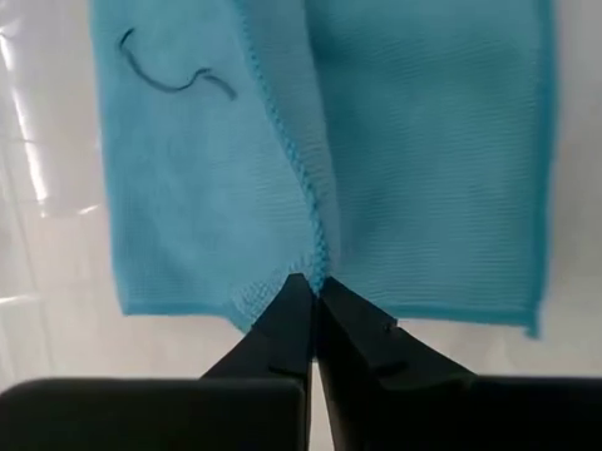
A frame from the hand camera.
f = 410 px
Depth estimate for the point at x=85, y=367, please. Answer in centimeters. Leave out the unit.
26
Going by depth from the camera, is the point at x=578, y=228 the nearer one relative to the point at x=50, y=193?
Yep.
Measure the straight-line distance from the point at x=585, y=372 to the point at x=483, y=317. Answer in centimeters. Leave out the unit.
4
Work out how far the point at x=5, y=214 is from the camera's viewpoint. Answer in centimeters. Leave out the unit.
27
In this image, which is closer: the point at x=585, y=372 or the point at x=87, y=227?
point at x=585, y=372
